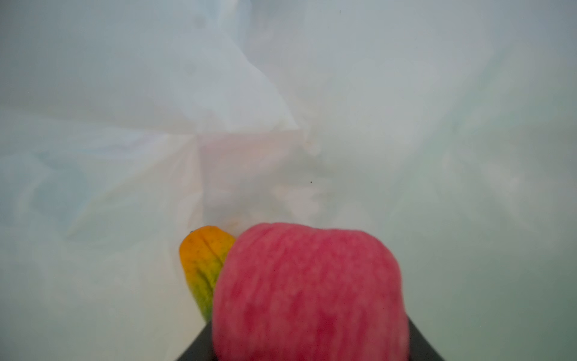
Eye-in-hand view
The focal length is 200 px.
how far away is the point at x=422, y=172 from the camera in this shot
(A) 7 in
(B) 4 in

A

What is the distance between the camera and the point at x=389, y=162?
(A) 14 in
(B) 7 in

B

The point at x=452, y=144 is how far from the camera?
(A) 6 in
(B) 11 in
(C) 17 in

A

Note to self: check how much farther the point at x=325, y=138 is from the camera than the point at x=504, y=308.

3 in.

